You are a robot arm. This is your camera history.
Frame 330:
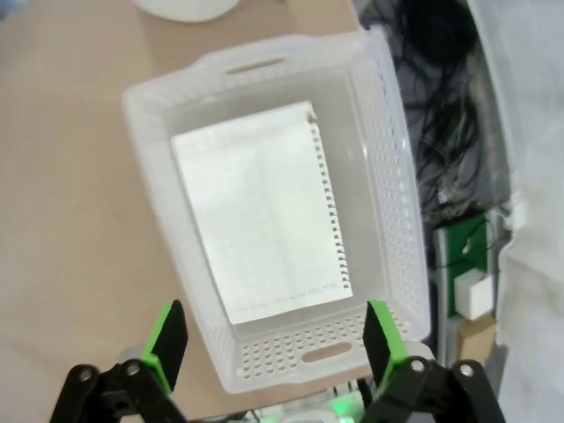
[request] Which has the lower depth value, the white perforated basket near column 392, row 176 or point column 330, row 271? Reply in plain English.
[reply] Weighing the white perforated basket near column 392, row 176 against point column 330, row 271 for camera distance, the nearer is the white perforated basket near column 392, row 176.
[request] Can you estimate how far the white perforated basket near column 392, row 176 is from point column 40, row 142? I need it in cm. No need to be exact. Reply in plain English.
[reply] The actual distance between point column 40, row 142 and the white perforated basket near column 392, row 176 is close to 37 cm.
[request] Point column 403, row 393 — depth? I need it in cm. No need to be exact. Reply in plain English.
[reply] The z-distance from the camera to point column 403, row 393 is 8 cm.
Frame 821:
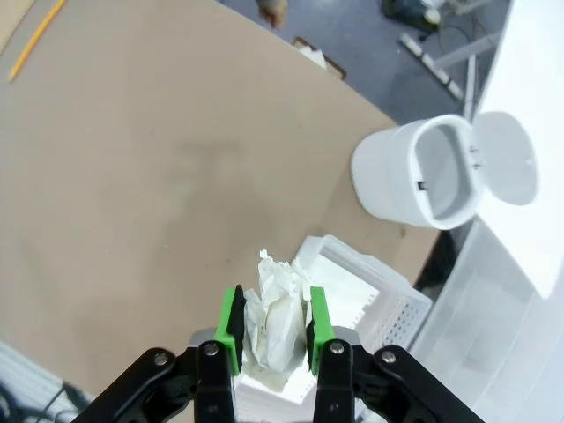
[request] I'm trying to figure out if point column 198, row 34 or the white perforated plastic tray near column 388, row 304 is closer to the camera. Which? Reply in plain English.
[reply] Point column 198, row 34 and the white perforated plastic tray near column 388, row 304 differ in depth, and the closer of them is point column 198, row 34.
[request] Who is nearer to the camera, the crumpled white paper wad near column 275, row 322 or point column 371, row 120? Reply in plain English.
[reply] Looking at the crumpled white paper wad near column 275, row 322 and point column 371, row 120, the camera sits closer to the crumpled white paper wad near column 275, row 322.
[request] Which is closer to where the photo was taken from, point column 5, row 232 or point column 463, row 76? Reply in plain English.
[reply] In the comparison between point column 5, row 232 and point column 463, row 76, the closer to the camera is point column 5, row 232.
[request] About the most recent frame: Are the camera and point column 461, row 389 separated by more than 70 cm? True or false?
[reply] true
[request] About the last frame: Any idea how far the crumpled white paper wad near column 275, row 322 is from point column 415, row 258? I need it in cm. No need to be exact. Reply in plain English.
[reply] In the real scene, the crumpled white paper wad near column 275, row 322 and point column 415, row 258 are separated by 44 cm, point to point.
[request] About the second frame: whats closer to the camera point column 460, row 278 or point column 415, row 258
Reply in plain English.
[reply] Between point column 460, row 278 and point column 415, row 258, the one closer to the camera is point column 415, row 258.
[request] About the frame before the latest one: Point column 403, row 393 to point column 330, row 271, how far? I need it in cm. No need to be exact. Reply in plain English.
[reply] The straight-line distance between point column 403, row 393 and point column 330, row 271 is 26 cm.
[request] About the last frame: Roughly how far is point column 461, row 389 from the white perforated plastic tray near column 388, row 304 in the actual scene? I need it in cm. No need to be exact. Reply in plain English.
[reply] The actual distance between point column 461, row 389 and the white perforated plastic tray near column 388, row 304 is close to 112 cm.
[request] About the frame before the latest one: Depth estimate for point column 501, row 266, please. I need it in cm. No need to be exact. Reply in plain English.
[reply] In camera coordinates, point column 501, row 266 has a depth of 127 cm.
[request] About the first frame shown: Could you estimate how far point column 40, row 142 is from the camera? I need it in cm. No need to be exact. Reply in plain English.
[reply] In camera coordinates, point column 40, row 142 has a depth of 27 cm.
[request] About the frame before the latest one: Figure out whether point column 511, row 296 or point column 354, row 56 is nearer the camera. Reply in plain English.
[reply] Looking at point column 354, row 56 and point column 511, row 296, the camera sits closer to point column 354, row 56.
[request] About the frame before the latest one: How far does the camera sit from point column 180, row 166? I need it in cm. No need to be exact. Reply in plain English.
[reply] From the lens, point column 180, row 166 is about 30 cm away.
